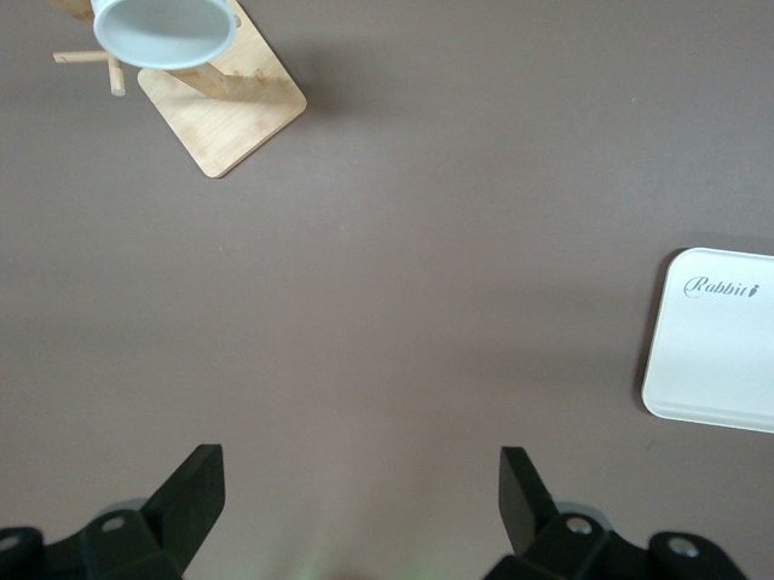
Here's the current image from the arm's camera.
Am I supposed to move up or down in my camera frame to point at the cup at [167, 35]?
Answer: up
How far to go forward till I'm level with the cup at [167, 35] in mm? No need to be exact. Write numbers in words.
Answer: one hundred ninety millimetres
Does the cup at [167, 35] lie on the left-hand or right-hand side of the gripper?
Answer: left
